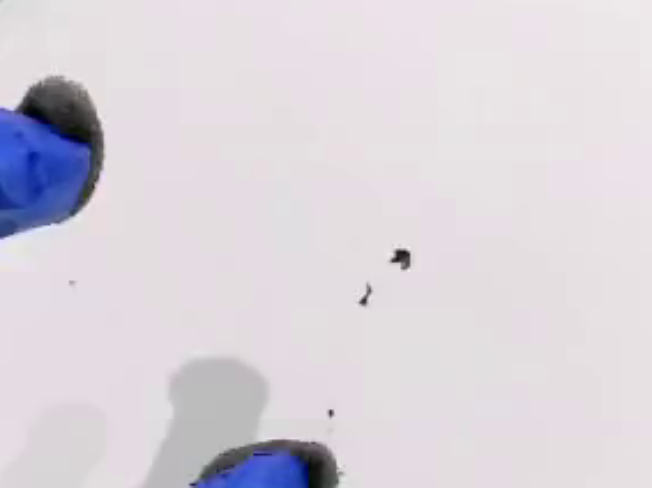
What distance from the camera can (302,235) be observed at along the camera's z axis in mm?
168

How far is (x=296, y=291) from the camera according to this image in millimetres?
164

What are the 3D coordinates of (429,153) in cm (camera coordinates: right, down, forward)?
(1.6, -1.4, 16.5)

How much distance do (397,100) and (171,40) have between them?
47 millimetres

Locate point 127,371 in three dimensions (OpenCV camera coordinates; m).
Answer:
(-0.032, 0.021, 0.170)

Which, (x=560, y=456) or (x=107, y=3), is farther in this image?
(x=107, y=3)

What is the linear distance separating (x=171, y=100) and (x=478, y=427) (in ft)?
0.271

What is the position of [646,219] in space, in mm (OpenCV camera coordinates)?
(46, -3, 147)

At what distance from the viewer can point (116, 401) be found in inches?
6.65

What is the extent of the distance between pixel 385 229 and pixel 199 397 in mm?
39

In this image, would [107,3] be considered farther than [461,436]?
Yes

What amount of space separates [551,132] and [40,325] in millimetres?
92

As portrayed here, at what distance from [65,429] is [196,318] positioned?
2.8 centimetres

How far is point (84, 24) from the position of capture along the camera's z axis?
204 mm

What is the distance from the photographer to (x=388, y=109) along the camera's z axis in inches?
6.72

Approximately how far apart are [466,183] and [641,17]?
3.6cm

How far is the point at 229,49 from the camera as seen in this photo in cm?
18.8

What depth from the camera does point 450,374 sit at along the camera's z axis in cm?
14.9

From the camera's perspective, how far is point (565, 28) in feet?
0.537

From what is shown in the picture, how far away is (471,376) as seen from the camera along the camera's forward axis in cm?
14.8
